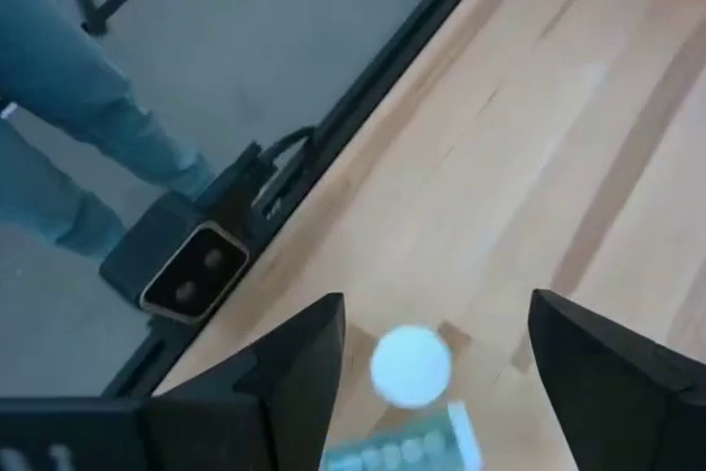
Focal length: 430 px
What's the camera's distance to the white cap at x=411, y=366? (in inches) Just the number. 5.5
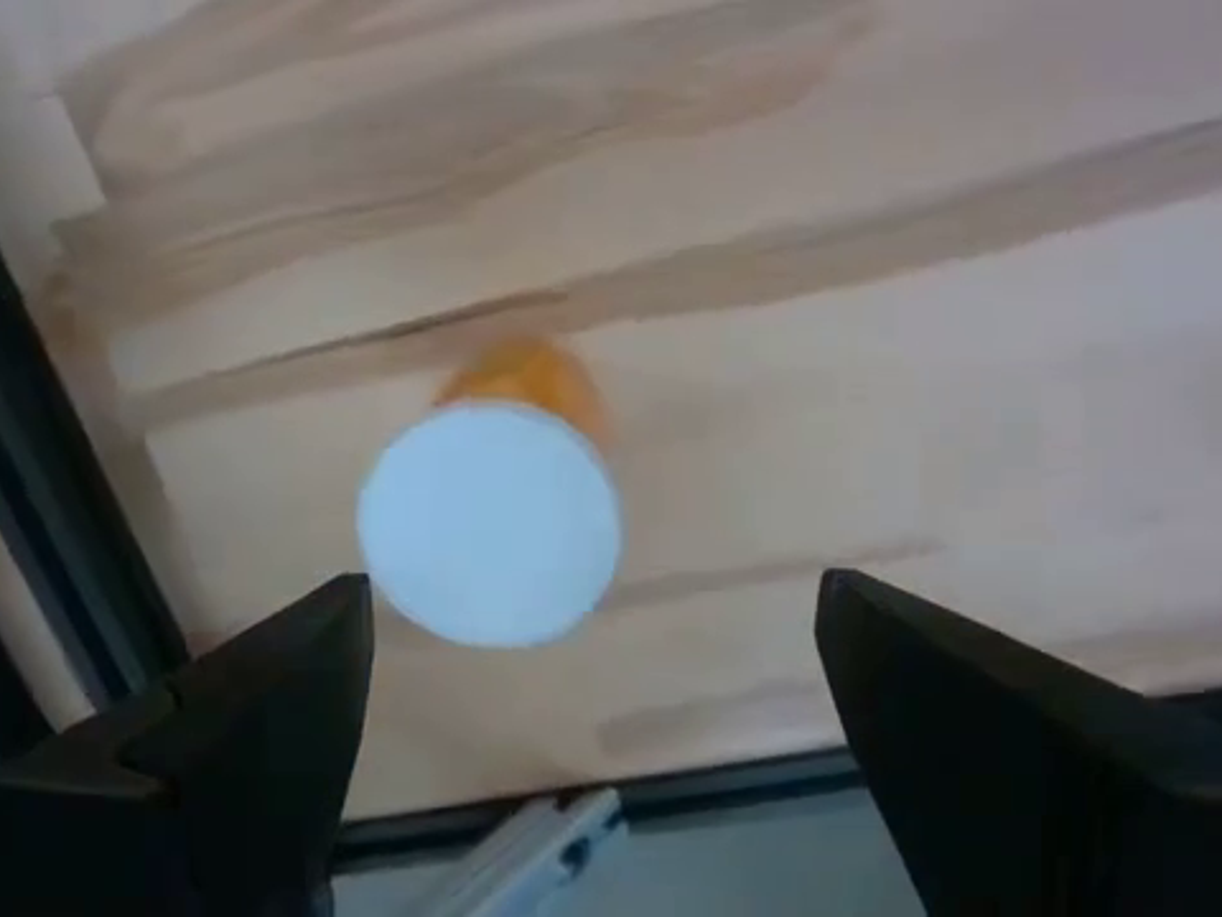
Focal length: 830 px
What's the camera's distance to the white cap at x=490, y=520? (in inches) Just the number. 5.6
